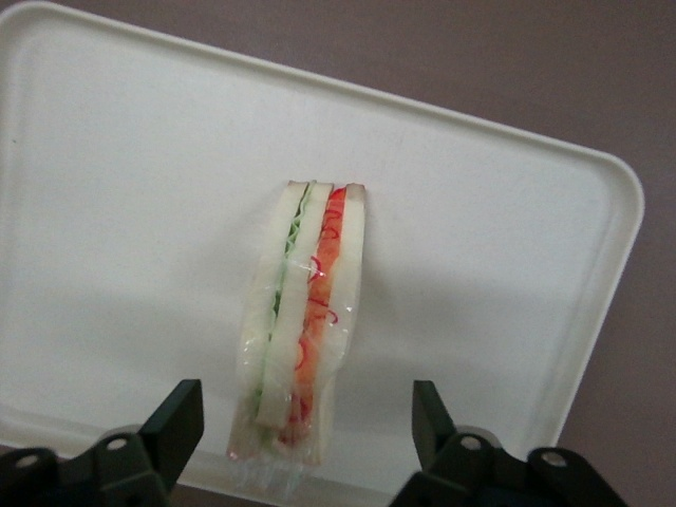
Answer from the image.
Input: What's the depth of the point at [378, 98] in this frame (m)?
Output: Roughly 0.232 m
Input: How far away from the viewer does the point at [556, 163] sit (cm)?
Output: Roughly 24.1 cm
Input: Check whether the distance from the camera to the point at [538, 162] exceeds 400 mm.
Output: No
